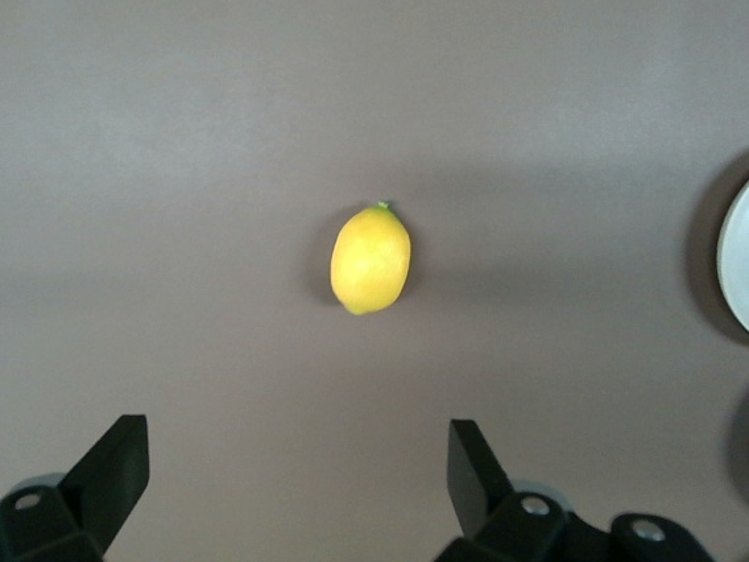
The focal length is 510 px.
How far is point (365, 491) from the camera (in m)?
0.494
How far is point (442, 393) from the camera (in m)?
0.477
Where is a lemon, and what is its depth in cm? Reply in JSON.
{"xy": [369, 264], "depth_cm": 39.9}
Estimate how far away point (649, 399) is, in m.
0.478
